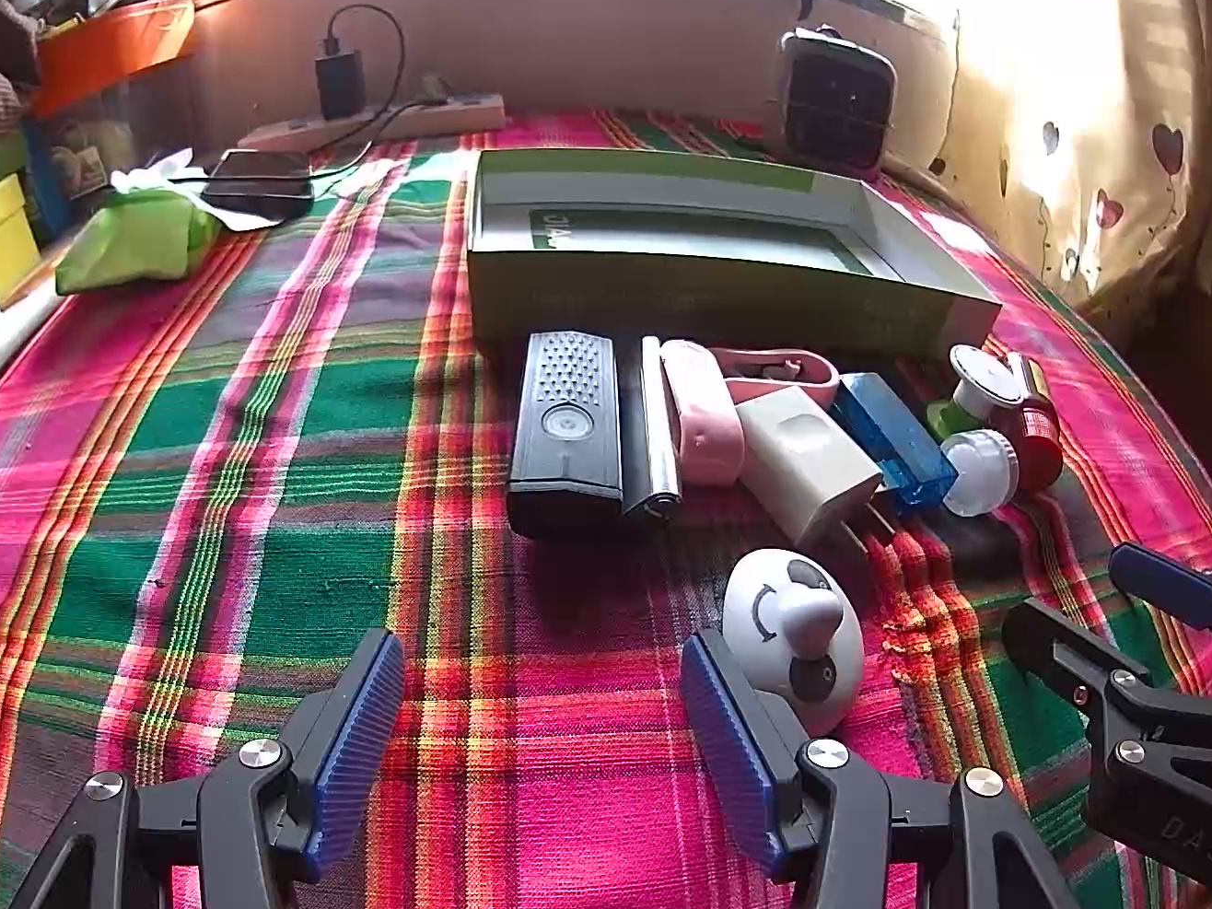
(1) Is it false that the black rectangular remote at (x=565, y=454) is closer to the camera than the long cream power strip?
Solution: no
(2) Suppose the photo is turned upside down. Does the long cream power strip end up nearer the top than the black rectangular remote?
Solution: no
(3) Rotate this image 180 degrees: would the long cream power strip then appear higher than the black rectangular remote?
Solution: no
